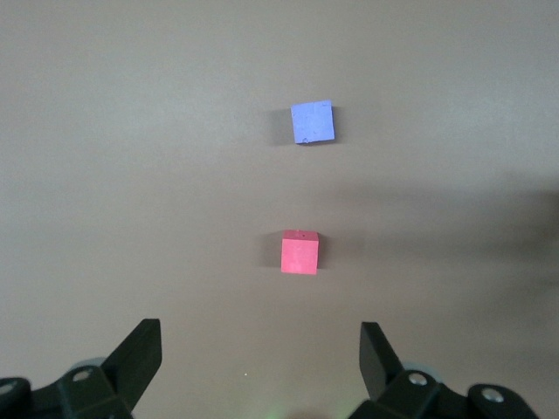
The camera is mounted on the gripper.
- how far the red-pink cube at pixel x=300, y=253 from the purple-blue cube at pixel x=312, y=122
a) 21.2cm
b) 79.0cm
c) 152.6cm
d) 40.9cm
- a
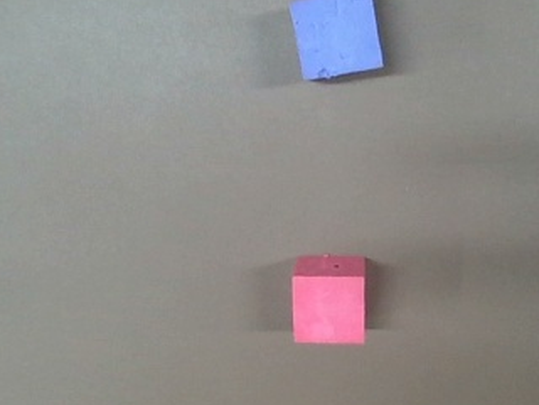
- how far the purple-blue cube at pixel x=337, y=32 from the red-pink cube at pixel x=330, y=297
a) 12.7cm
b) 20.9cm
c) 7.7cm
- b
